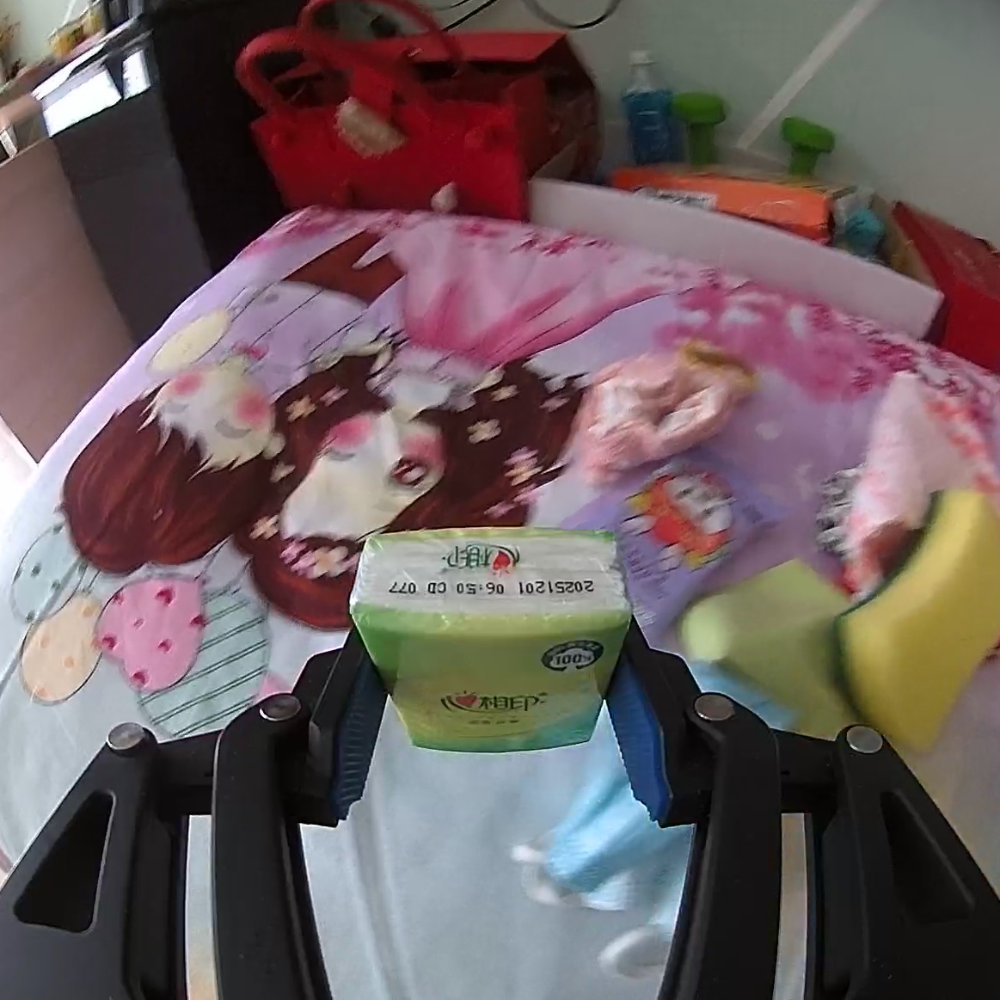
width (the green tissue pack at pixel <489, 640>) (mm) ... 48
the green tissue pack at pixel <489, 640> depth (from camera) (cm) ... 8.9
